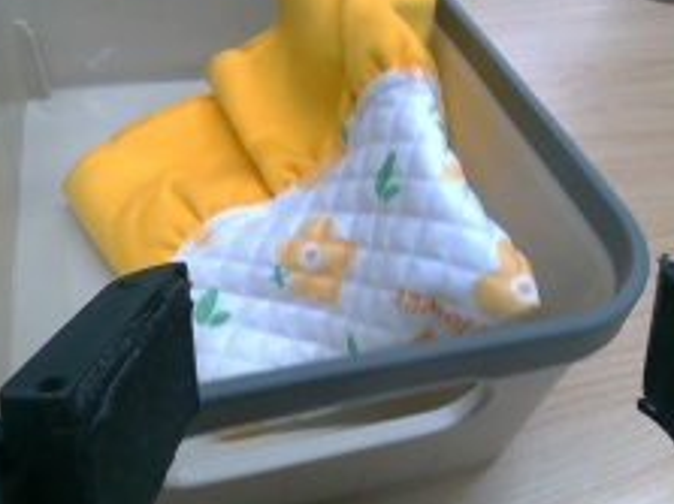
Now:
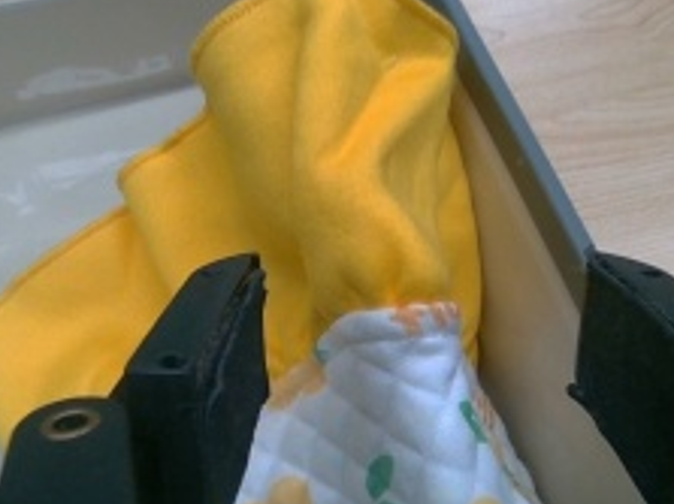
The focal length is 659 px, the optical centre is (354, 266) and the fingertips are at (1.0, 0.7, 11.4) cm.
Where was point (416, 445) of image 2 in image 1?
[411, 137]
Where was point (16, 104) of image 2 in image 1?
[116, 67]
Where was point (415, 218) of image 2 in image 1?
[413, 35]
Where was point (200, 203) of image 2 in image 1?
[264, 79]
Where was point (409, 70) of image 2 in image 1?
out of view
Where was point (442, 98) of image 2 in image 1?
[428, 9]
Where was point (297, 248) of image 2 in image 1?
[341, 60]
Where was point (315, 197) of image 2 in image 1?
[357, 13]
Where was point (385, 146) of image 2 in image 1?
[397, 2]
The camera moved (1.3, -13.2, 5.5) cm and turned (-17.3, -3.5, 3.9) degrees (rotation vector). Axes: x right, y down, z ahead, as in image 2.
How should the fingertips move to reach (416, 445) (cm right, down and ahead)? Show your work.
Same point in image 1: (411, 137)
Lens distortion: small
Corrected for the turn = (411, 137) rotated by (17.3, 3.5, -3.9) degrees = (444, -98)
Parallax in y = -98 - 445 = -543 px
Pixels from centre = -98 - 266 = -364 px
Depth = (focal length · move down - pixels from centre · move ahead) / parallax = (659 · (-13.2) - (-364) · 5.5) / (-543) = (-8698.8 - (-2002)) / (-543) = -6696.8 / (-543) = 12.3 cm
Right of the camera = (x - centre x) · depth / focal length = (416 - 354) · 12.3 / 659 = 1.2 cm
Down from the camera = (y - centre y) · depth / focal length = (445 - 266) · 12.3 / 659 = 3.3 cm
From the fingertips = (right, down, depth) - fingertips = (1.2, 3.3, 12.3) - (1.0, 0.7, 11.4) = (0.2, 2.6, 0.9) cm
Would closing now pinch that exact spot? no
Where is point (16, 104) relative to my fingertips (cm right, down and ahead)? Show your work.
Same point in image 1: (116, 67)
Lens distortion: small
Corrected for the turn = (116, 67) rotated by (17.3, 3.5, -3.9) degrees = (107, -153)
Parallax in y = -153 - 104 = -257 px
Pixels from centre = -153 - 266 = -419 px
Depth = (focal length · move down - pixels from centre · move ahead) / parallax = (659 · (-13.2) - (-419) · 5.5) / (-257) = (-8698.8 - (-2304.5)) / (-257) = -6394.3 / (-257) = 24.9 cm
Right of the camera ≈ -12.9 cm
Down from the camera ≈ -6.2 cm
From the fingertips = (right, down, depth) - fingertips = (-12.9, -6.2, 24.9) - (1.0, 0.7, 11.4) = (-13.9, -6.9, 13.5) cm
Would closing now pinch that exact spot? no
